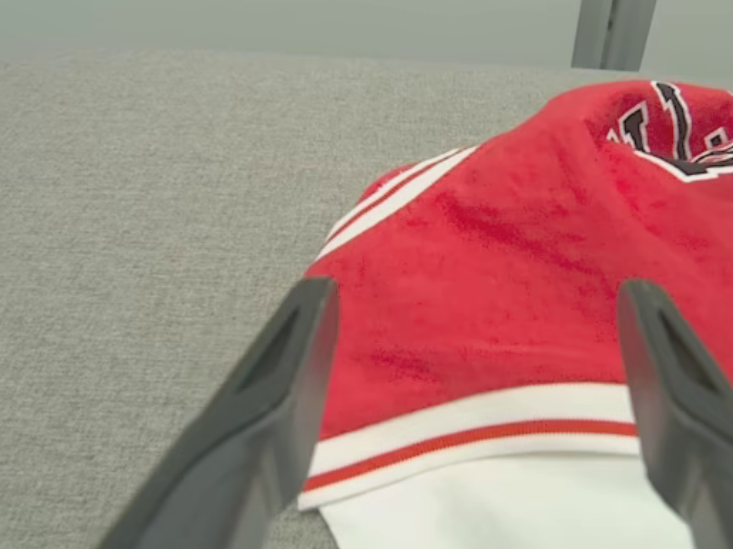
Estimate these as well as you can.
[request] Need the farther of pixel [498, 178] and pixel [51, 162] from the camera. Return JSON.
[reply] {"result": "pixel [51, 162]"}
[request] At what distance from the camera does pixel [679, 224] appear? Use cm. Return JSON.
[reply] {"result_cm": 19.4}
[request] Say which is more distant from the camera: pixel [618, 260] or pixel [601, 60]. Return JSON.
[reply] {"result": "pixel [601, 60]"}
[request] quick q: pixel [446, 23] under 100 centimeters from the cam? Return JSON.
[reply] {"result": true}
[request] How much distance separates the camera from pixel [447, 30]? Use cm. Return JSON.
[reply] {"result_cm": 69.5}
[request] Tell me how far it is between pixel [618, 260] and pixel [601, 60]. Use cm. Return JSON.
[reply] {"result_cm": 59.1}
